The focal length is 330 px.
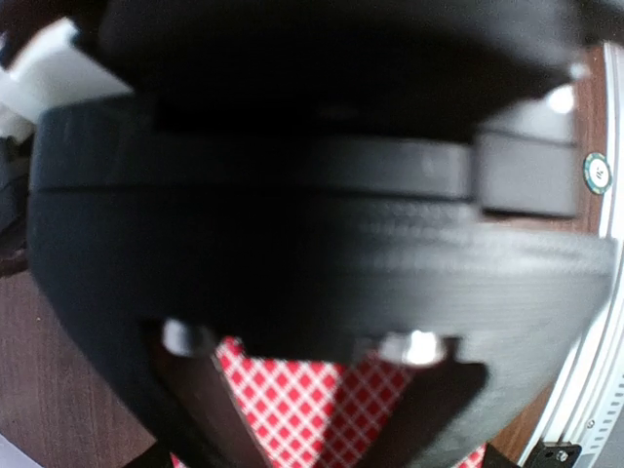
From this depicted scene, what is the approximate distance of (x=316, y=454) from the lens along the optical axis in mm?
69

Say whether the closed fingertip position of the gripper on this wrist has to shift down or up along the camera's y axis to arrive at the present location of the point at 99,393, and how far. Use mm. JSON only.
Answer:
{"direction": "down", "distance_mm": 94}

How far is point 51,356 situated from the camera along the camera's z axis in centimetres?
25.0

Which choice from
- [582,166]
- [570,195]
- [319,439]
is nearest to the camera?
[570,195]

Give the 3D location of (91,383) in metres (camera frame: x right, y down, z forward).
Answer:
(-0.226, 0.138, 0.249)

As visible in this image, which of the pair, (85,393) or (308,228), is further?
(85,393)

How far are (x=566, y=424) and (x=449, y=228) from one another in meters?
0.366

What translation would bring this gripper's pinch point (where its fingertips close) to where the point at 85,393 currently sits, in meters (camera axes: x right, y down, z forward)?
(-0.239, 0.099, 0.157)

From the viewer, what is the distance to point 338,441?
0.069 metres

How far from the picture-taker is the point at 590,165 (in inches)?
8.98

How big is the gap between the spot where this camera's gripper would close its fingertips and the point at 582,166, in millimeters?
303

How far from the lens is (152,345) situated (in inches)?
1.47

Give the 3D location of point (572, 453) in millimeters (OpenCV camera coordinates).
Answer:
(267, 222, 226)

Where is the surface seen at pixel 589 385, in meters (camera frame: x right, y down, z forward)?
(0.271, 0.143, 0.232)

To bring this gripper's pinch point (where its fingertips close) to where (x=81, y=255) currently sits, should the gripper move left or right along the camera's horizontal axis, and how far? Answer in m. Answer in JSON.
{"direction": "left", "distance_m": 0.030}

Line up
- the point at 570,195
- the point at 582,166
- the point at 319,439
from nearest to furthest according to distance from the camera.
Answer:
the point at 570,195
the point at 319,439
the point at 582,166

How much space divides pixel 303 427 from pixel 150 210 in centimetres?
6.3

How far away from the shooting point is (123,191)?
30 millimetres

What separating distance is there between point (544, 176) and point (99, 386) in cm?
35.6

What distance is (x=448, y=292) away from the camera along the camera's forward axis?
0.032 meters

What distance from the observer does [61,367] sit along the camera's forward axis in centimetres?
25.0

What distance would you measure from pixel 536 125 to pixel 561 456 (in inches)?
15.01

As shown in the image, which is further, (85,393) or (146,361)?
(85,393)

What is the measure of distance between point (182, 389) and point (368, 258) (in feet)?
0.109

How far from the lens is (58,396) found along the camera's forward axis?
0.251 meters

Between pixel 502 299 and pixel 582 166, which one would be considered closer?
pixel 502 299
